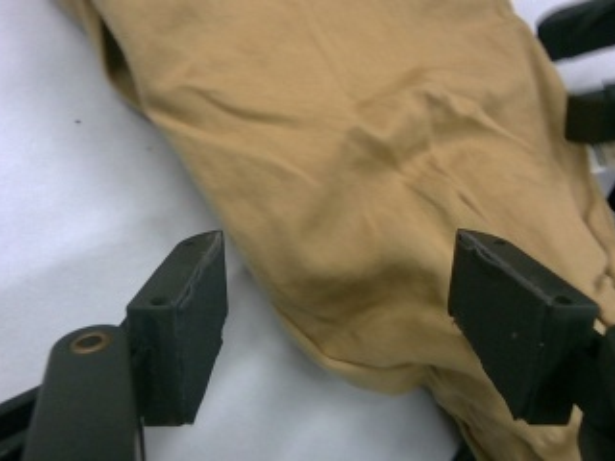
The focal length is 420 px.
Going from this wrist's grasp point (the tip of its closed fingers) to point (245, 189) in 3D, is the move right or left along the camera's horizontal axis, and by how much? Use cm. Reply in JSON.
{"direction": "left", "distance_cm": 2.4}

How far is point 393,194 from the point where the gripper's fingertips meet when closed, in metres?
0.026

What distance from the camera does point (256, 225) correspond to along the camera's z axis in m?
0.100

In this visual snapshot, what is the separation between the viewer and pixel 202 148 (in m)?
0.101

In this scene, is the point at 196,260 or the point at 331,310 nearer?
the point at 196,260

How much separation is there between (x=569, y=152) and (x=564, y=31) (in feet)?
0.204

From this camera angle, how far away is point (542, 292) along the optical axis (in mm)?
70

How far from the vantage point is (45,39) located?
0.438 feet

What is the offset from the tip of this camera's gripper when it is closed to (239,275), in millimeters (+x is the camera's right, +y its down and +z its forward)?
(-31, 7, 20)

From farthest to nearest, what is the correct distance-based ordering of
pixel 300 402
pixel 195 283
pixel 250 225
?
pixel 300 402 → pixel 250 225 → pixel 195 283

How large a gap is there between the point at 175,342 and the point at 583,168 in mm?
173

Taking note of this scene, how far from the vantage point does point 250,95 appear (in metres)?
0.113

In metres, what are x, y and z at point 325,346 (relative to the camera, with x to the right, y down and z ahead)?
(0.005, 0.033, 0.117)

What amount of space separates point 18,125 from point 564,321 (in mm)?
145

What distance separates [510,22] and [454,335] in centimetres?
14.1

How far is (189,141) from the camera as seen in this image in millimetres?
101

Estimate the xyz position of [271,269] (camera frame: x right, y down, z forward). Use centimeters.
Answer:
(-0.9, 1.0, 10.3)

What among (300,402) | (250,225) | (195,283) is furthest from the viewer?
(300,402)

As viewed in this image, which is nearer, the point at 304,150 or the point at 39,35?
the point at 304,150

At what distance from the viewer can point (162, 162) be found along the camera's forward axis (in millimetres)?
136

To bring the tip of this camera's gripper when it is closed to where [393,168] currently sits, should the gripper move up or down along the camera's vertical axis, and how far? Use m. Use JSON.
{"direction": "up", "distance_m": 0.027}

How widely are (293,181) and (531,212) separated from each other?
86 millimetres

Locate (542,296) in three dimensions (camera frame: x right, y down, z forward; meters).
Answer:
(0.039, 0.011, 0.069)

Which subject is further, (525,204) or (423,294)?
(525,204)

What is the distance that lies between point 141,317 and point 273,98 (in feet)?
0.242

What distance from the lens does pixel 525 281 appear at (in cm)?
7.4

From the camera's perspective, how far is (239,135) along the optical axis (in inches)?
4.20
